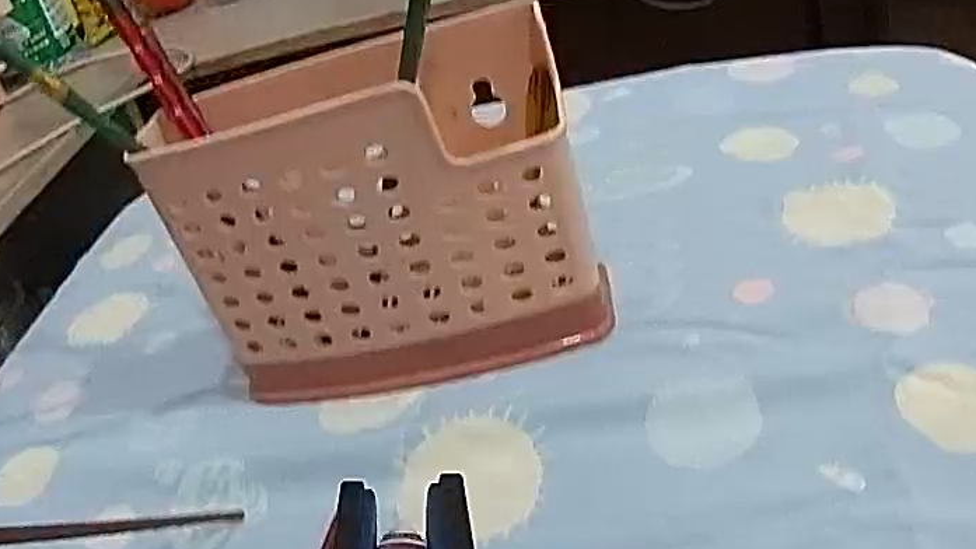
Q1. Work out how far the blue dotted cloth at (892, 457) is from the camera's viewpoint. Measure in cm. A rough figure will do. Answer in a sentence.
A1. Measured from the camera, the blue dotted cloth at (892, 457) is 28 centimetres away.

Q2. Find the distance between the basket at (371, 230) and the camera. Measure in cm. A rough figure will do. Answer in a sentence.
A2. Seen from the camera, the basket at (371, 230) lies at a depth of 36 centimetres.

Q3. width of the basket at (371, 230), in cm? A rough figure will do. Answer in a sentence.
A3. From the image, the width of the basket at (371, 230) is estimated at 18 centimetres.

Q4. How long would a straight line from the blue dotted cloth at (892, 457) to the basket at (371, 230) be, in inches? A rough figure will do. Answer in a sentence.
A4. The distance separating the blue dotted cloth at (892, 457) and the basket at (371, 230) is roughly 9 inches.

